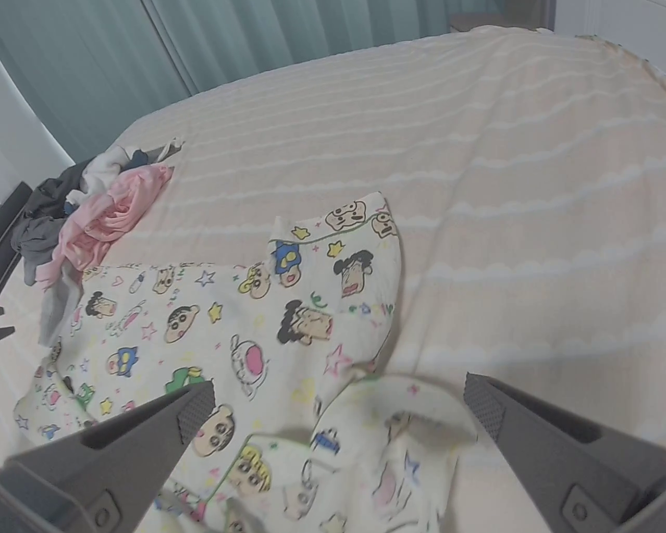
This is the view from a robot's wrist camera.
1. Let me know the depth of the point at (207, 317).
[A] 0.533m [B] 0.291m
[B] 0.291m
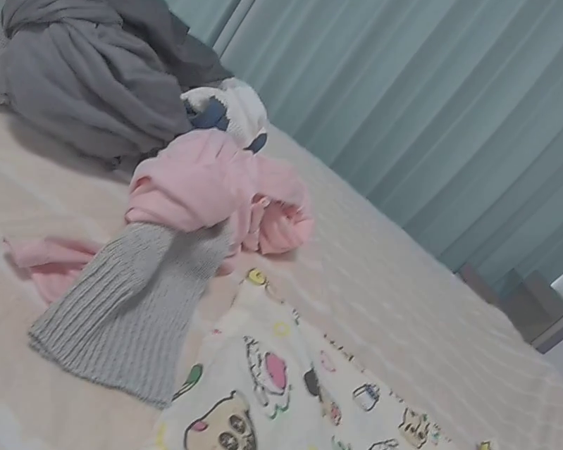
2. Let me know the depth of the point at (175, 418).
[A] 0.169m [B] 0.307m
[A] 0.169m
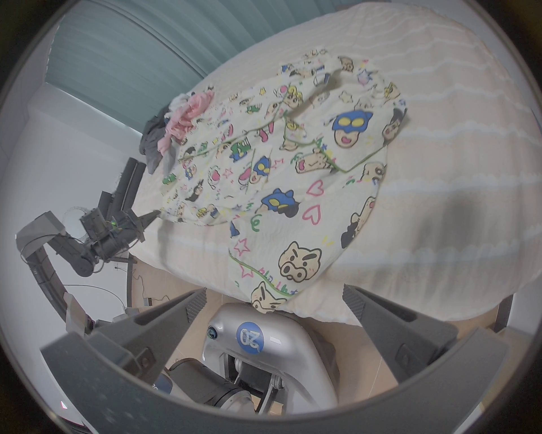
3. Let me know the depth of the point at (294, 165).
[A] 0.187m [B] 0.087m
[A] 0.187m
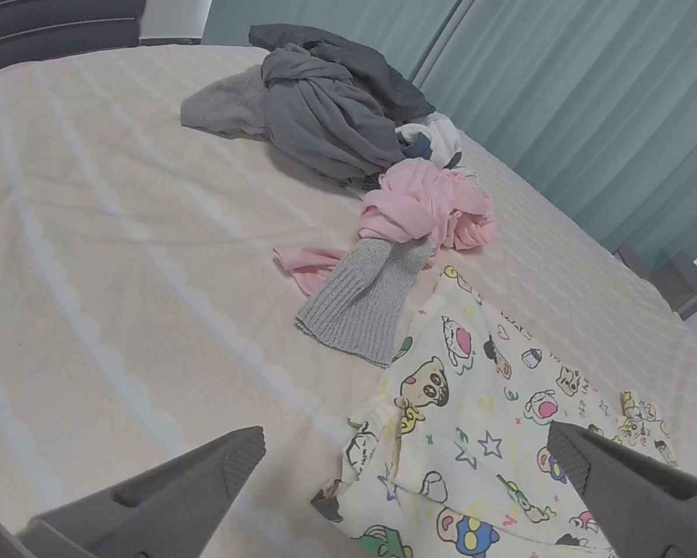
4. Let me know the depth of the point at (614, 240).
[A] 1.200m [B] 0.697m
[A] 1.200m
